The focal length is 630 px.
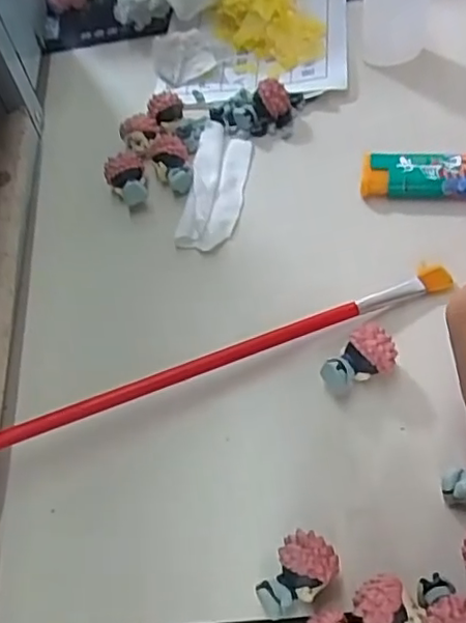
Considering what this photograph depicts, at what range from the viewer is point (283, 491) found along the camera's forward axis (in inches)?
9.03

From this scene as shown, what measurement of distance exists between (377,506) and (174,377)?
0.292 ft

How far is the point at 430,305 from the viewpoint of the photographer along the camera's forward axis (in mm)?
265

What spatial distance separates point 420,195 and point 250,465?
15.0 cm

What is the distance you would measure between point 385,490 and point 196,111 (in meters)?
0.23

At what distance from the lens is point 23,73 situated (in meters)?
0.34

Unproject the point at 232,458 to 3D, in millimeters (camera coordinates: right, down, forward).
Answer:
(0, 57, 238)

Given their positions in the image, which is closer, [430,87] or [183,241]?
[183,241]

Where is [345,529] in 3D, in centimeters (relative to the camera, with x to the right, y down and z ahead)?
(3.9, 7.6, 21.8)

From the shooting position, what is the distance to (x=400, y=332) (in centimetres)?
26.0

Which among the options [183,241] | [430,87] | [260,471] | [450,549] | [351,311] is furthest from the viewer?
[430,87]

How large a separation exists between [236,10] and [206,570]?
0.31 meters

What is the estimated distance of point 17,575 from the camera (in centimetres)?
22.2

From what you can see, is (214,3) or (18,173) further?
(214,3)

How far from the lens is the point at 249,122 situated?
33.0 cm

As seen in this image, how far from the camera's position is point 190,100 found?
356 millimetres

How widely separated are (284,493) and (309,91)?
0.22m

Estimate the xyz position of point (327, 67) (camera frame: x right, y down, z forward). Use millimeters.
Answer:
(51, -132, 350)

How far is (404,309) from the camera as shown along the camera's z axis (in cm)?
26.5

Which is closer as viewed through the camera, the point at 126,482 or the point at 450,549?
the point at 450,549

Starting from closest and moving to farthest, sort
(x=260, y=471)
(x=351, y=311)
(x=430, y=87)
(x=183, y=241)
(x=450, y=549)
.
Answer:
(x=450, y=549) < (x=260, y=471) < (x=351, y=311) < (x=183, y=241) < (x=430, y=87)

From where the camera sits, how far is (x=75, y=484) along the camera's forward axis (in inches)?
9.47
